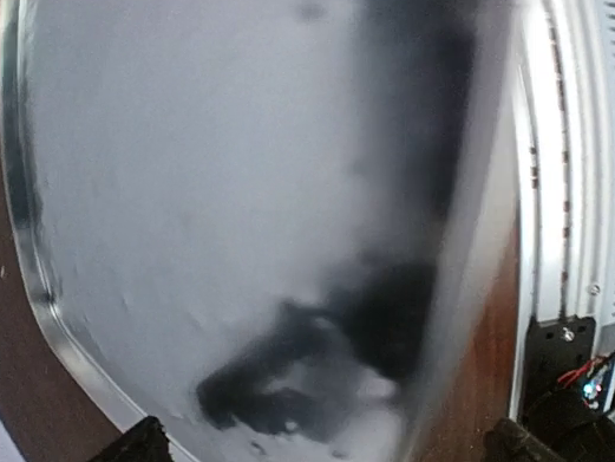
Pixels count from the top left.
Tell me which of the spot at (575, 12) and the spot at (135, 459) is more distant from the lens.

The spot at (575, 12) is further away.

Depth reading at the spot at (548, 415)?

The camera is 291 mm from the spot at (548, 415).

Please tell me the depth of the spot at (576, 247) as seen from the camera.

It's roughly 282 mm from the lens.

